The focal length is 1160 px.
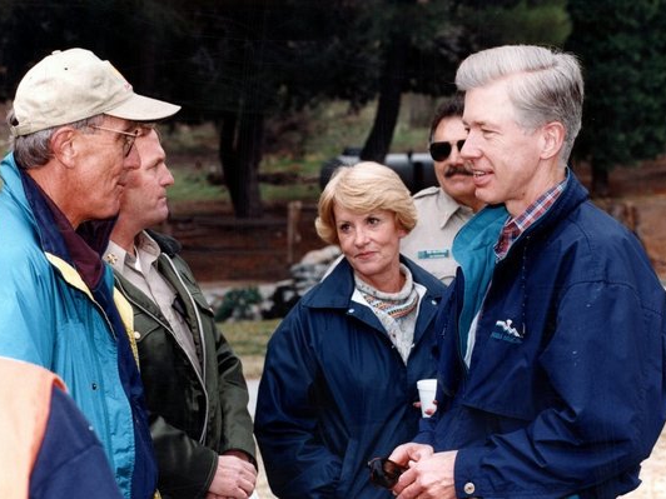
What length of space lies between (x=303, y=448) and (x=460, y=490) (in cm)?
103

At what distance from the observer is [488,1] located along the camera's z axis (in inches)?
357

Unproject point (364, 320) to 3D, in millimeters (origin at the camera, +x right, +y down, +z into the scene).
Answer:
(96, 215, 3511)

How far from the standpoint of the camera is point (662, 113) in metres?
10.1

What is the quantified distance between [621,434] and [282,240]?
6.79 meters

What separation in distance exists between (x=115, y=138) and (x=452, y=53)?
6624 mm

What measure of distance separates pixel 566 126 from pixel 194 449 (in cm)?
141

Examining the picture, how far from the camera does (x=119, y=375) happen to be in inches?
104

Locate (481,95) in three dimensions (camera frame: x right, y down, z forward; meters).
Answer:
(0.34, -0.36, 2.69)

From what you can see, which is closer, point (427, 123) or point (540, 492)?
point (540, 492)

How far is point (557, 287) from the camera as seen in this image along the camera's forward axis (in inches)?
98.3

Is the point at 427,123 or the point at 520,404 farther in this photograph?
the point at 427,123

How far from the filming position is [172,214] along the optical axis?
28.5 ft

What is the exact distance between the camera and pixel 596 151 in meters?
10.0

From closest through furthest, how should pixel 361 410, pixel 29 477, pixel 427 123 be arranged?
1. pixel 29 477
2. pixel 361 410
3. pixel 427 123

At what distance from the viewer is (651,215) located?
1053 centimetres

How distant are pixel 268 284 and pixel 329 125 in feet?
4.49

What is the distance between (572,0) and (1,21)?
4.66 meters

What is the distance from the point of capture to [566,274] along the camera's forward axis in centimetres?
249

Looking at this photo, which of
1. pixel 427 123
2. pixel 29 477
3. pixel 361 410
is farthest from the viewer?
pixel 427 123

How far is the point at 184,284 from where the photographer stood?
11.8 ft

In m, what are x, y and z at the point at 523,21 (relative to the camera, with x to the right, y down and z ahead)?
(1.47, -1.76, 8.97)

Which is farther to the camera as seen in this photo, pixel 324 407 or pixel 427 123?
pixel 427 123
